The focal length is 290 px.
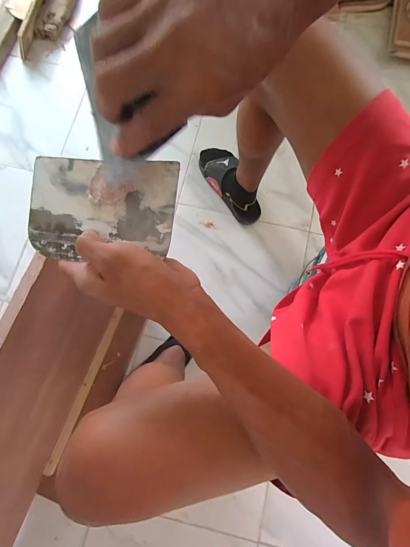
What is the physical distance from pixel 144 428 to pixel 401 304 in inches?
11.98

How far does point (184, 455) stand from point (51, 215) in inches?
9.99

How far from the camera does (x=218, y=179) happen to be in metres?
0.809

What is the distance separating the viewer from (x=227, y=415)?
0.874ft

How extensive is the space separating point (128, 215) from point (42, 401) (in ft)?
1.780

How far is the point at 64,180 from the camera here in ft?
0.882

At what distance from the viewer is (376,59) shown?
0.899m

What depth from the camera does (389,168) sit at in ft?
1.226

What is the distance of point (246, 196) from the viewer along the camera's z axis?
0.774m

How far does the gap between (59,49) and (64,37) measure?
4.2cm

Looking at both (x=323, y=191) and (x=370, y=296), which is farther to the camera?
(x=323, y=191)

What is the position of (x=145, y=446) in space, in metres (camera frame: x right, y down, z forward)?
(-0.052, 0.152, 0.252)

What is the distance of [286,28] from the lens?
16.5 centimetres

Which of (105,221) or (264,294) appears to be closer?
(105,221)

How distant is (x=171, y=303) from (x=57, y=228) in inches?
5.54

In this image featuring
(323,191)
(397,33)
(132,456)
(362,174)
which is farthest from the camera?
(397,33)

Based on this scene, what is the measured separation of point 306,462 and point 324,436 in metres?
0.024

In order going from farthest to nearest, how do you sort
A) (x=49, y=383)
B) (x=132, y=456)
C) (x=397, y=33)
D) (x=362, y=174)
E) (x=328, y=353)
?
(x=397, y=33) → (x=49, y=383) → (x=362, y=174) → (x=328, y=353) → (x=132, y=456)

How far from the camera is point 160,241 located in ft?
0.822

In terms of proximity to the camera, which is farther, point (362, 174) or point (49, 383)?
point (49, 383)

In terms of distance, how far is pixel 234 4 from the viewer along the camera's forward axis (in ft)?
0.503

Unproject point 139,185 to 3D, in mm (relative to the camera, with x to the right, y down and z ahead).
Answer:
(-58, -78, 254)

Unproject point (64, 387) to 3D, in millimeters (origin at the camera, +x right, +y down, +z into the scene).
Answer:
(-319, 259, 649)
